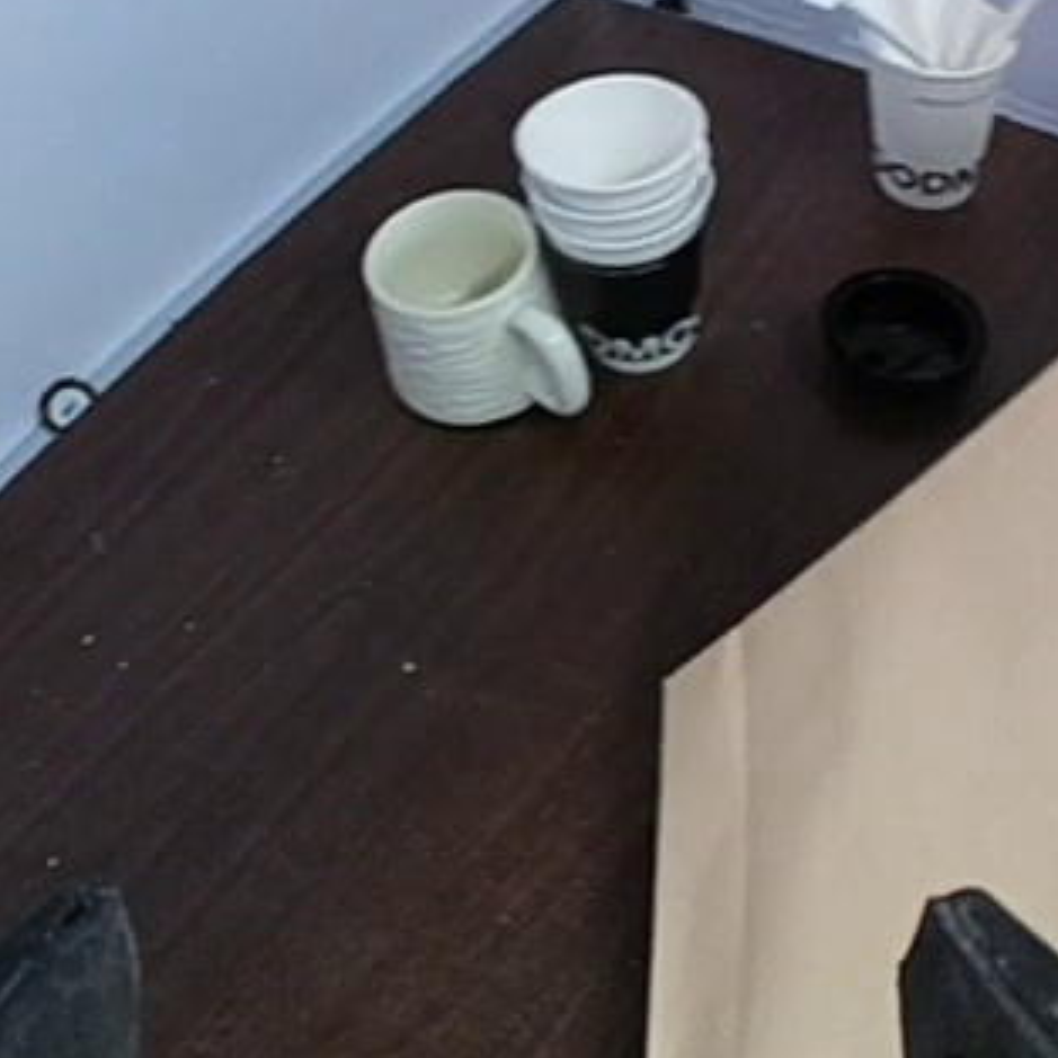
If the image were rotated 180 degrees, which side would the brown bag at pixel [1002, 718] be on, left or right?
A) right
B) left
B) left
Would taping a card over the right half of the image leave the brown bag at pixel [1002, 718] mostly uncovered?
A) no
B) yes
A) no
